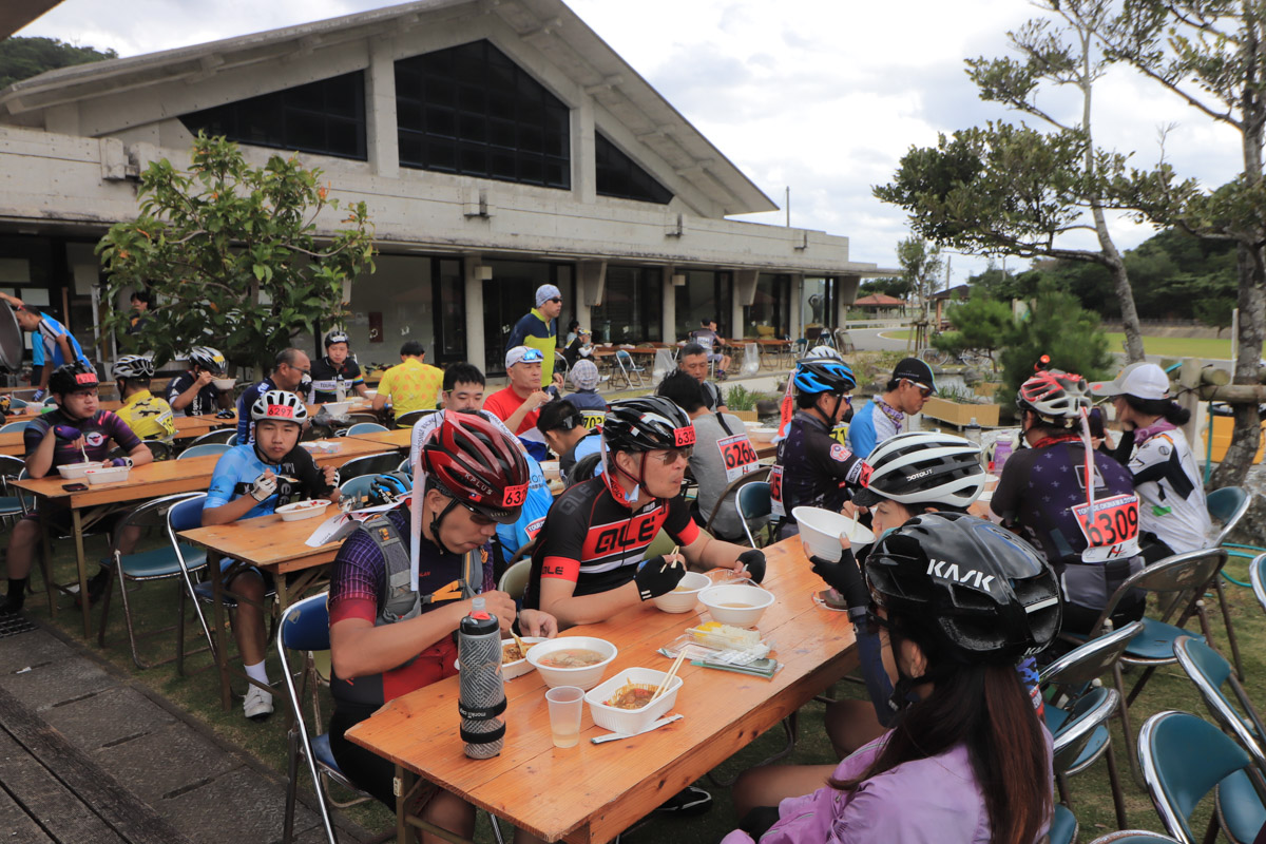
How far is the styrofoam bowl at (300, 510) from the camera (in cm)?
427.3
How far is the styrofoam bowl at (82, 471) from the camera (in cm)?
493.8
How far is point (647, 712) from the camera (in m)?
1.952
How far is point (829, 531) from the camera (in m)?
2.896
